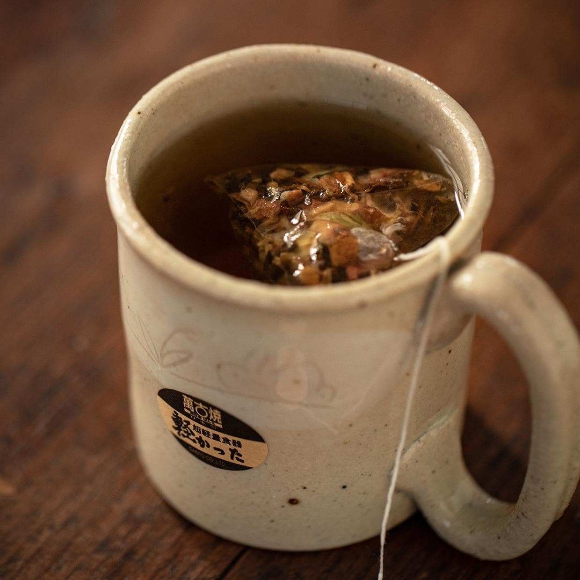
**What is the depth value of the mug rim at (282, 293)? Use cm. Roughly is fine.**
22

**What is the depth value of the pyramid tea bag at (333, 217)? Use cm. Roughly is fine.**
26

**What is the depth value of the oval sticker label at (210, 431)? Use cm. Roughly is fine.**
25

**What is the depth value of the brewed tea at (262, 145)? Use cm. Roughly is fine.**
30

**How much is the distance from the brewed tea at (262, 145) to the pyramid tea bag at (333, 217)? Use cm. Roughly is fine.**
5

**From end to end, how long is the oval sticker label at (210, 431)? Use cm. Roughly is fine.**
3

